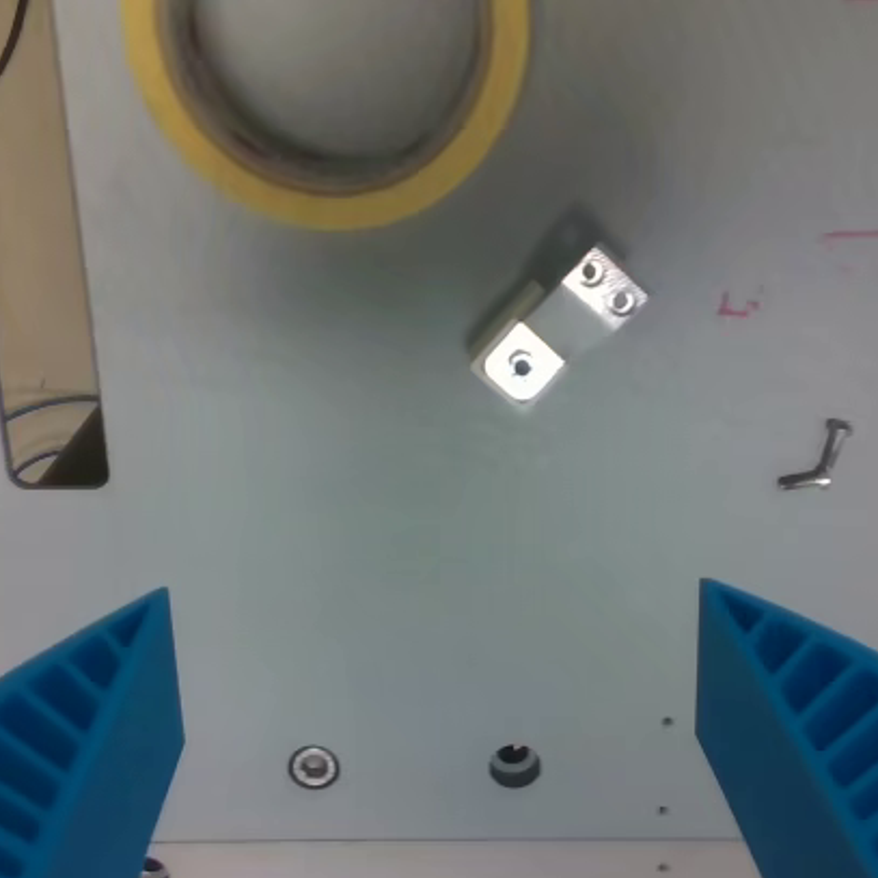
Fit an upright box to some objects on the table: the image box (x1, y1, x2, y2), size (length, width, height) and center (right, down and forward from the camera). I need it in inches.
silver metal bracket: [472, 246, 649, 406]; [2.0, 0.9, 1.2]; [1.3, -1.3, 15.1] in

